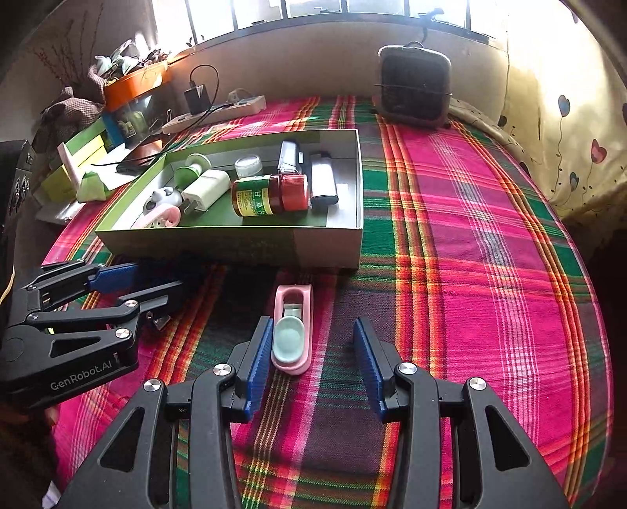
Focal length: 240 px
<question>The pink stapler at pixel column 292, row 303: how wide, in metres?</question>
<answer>About 0.02 metres</answer>
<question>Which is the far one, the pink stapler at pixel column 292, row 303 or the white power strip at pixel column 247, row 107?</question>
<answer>The white power strip</answer>
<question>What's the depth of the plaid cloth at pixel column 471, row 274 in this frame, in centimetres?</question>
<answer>About 14 centimetres</answer>
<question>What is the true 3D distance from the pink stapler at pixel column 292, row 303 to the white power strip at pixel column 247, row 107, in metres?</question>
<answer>About 0.44 metres</answer>
